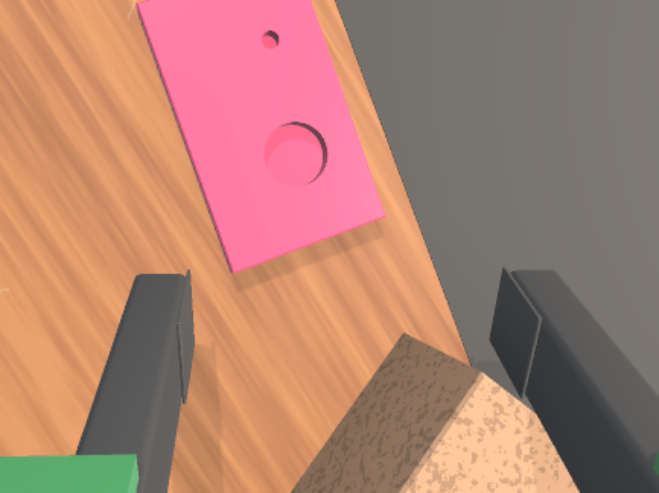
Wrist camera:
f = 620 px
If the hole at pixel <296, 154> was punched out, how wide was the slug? about 1.7cm
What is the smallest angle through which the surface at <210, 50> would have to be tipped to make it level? about 0 degrees
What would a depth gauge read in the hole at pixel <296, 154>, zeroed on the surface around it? about 0.6cm
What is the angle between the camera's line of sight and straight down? about 14 degrees
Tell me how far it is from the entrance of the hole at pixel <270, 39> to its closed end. about 0.5cm
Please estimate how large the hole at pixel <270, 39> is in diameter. about 0.5cm
